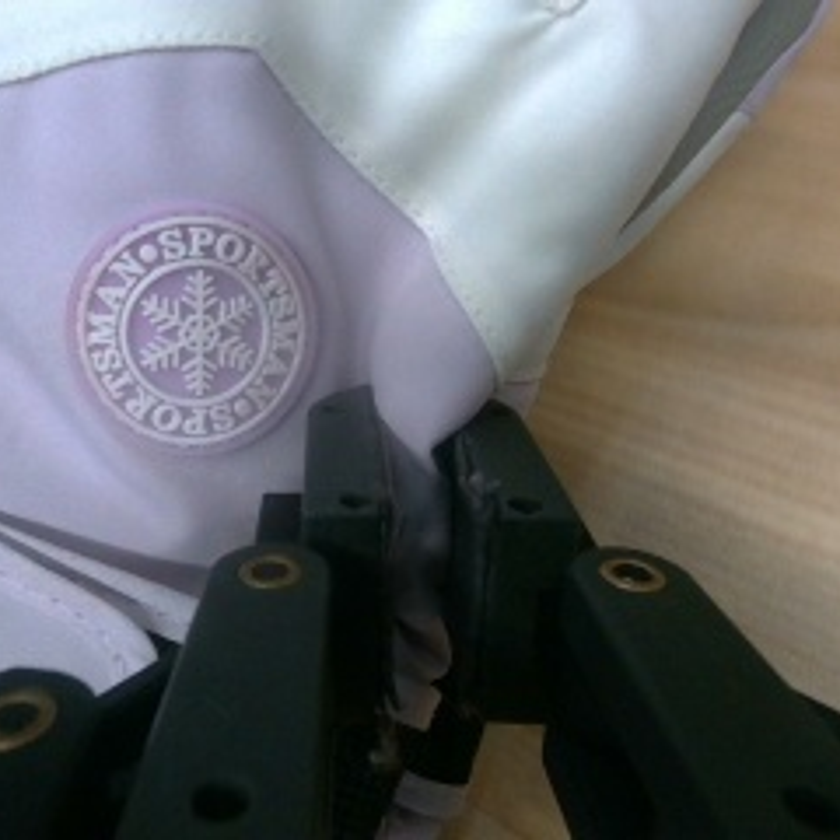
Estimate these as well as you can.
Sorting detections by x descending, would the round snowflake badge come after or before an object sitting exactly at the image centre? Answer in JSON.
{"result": "after"}
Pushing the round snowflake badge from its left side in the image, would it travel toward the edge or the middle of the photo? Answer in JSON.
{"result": "the middle"}
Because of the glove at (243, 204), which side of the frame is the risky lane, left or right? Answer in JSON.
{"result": "left"}
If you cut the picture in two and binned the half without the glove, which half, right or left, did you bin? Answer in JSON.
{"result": "right"}
